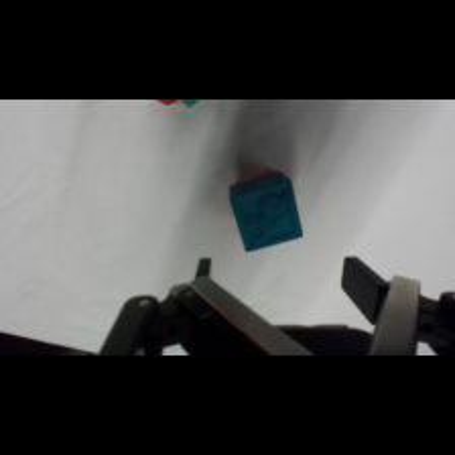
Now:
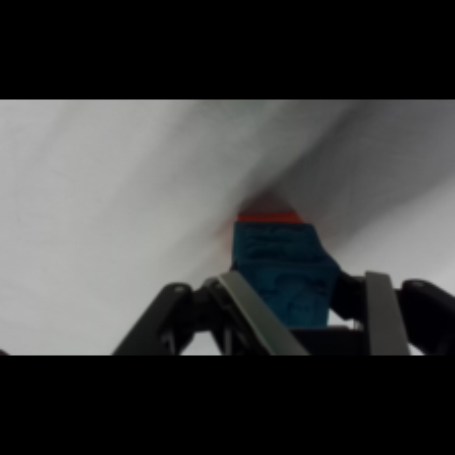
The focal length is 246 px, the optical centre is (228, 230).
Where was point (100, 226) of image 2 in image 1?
[144, 235]
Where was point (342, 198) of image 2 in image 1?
[299, 146]
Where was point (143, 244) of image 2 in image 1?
[178, 236]
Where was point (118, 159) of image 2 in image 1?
[140, 183]
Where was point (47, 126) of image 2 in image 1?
[86, 181]
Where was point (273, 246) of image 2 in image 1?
[260, 191]
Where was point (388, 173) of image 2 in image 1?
[324, 117]
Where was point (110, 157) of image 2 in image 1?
[134, 184]
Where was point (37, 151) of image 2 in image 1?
[85, 200]
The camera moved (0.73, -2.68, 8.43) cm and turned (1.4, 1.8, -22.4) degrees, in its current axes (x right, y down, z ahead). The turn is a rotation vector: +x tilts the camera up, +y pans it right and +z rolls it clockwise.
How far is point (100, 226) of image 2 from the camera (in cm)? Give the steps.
Same point in image 1: (144, 235)
Lens distortion: small
With the camera's turn undone = (144, 235) rotated by (-1.4, -1.8, 22.4) degrees = (139, 207)
Disparity in x = 139 - 100 = 39 px
Pixels from centre = 139 - 228 = -89 px
Depth = (focal length * move right - pixels from centre * move ahead) / disparity = (246 * 0.73 - (-89) * 8.43) / 39 = (179.58 - (-750.27)) / 39 = 929.85 / 39 = 23.8 cm
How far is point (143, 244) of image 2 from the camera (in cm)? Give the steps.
Same point in image 1: (178, 236)
Lens distortion: small
With the camera's turn undone = (178, 236) rotated by (-1.4, -1.8, 22.4) degrees = (170, 221)
Disparity in x = 170 - 143 = 27 px
Pixels from centre = 170 - 228 = -58 px
Depth = (focal length * move right - pixels from centre * move ahead) / disparity = (246 * 0.73 - (-58) * 8.43) / 27 = (179.58 - (-488.94)) / 27 = 668.52 / 27 = 24.8 cm
